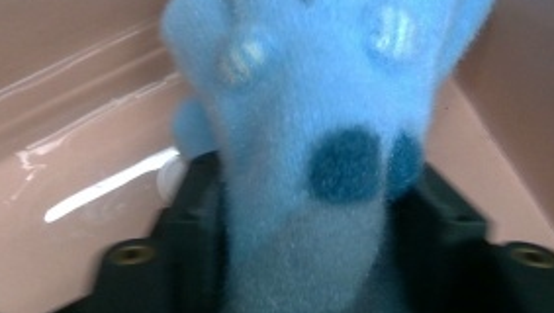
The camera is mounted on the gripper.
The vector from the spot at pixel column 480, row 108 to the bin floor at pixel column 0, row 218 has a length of 15.1 centimeters.
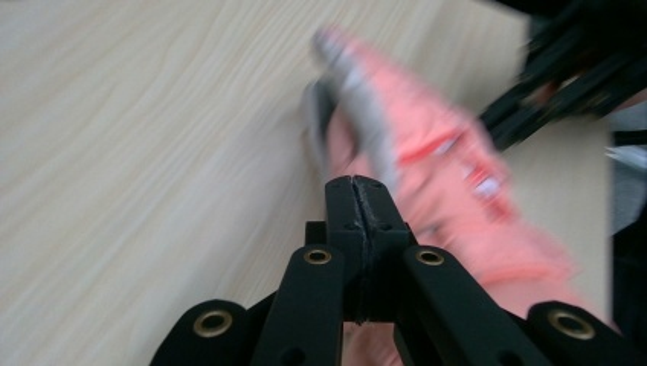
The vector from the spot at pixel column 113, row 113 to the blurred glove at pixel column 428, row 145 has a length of 21.2 centimeters.
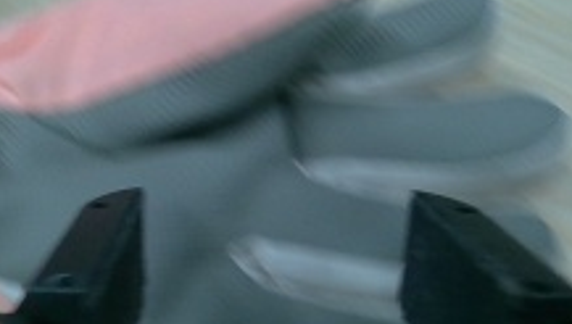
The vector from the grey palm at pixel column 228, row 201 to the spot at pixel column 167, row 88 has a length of 3.6 centimeters.
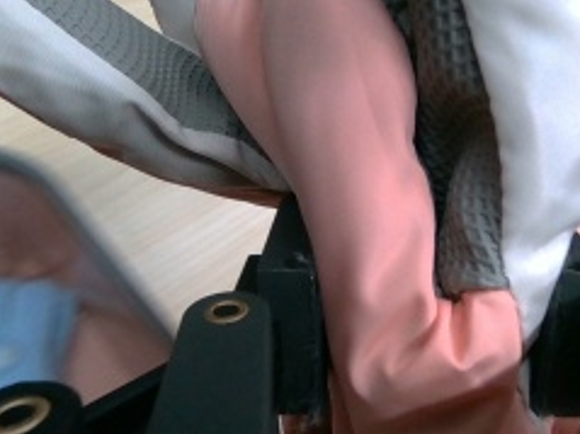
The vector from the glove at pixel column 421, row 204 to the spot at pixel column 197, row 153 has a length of 4.3 centimeters.
